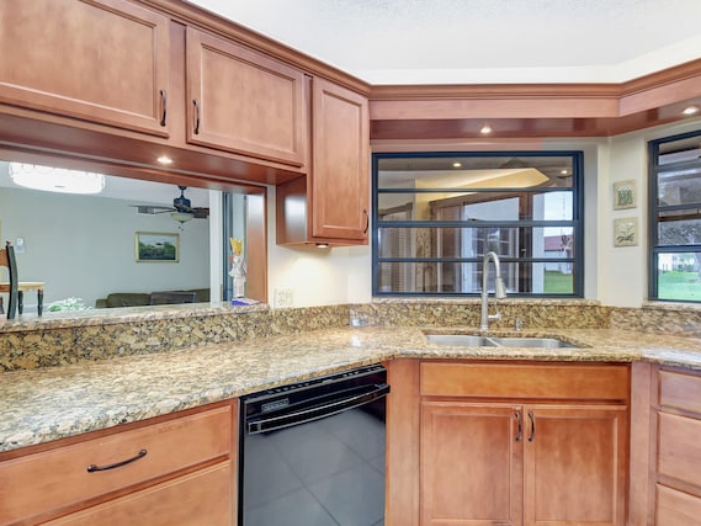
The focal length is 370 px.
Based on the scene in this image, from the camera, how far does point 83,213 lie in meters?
5.79

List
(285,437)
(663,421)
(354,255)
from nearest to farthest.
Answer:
(285,437), (663,421), (354,255)

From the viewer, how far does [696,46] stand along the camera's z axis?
5.79 ft

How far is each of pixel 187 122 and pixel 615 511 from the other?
243 centimetres

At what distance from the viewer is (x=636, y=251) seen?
7.03 ft

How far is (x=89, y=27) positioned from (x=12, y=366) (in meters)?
1.19

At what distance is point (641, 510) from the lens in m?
1.57

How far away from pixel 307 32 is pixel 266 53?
1.11 ft

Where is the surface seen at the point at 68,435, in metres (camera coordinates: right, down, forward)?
(-0.69, 0.42, 0.91)

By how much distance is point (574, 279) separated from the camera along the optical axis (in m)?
2.39

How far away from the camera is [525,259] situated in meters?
2.42

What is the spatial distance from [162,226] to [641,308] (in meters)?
6.69

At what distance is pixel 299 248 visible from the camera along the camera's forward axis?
2.17 metres

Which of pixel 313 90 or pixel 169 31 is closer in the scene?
pixel 169 31

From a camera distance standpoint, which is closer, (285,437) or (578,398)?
(285,437)

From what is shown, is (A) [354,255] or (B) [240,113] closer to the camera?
(B) [240,113]

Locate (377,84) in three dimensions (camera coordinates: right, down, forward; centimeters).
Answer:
(15, -99, 203)

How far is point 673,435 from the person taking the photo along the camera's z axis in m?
1.50

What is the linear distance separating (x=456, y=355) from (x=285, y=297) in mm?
979

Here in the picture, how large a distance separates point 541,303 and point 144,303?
19.6ft

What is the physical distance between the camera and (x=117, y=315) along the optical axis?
5.08 ft

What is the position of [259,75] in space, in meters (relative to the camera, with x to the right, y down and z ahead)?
(-0.39, -0.80, 1.57)

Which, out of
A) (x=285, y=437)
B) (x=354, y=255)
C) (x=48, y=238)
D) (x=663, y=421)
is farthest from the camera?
(x=48, y=238)
